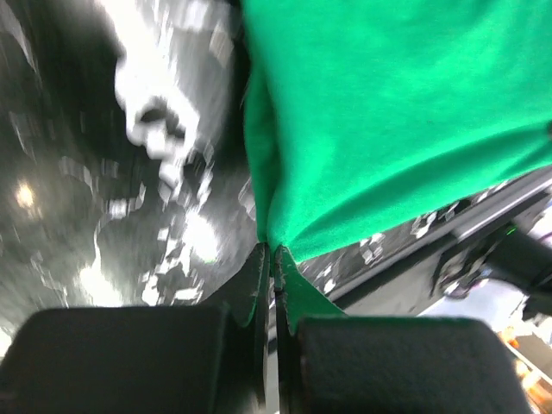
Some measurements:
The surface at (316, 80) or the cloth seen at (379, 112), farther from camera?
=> The farther one is the cloth seen at (379, 112).
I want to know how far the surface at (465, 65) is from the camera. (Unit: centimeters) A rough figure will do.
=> Roughly 18 cm.
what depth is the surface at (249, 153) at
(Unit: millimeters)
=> Somewhere near 150 mm.
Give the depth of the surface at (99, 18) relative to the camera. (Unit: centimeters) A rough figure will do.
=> Its depth is about 10 cm.
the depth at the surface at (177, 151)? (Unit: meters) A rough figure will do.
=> Its depth is about 0.14 m.
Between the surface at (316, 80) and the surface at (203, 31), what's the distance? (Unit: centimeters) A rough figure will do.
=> Best guess: 5 cm.
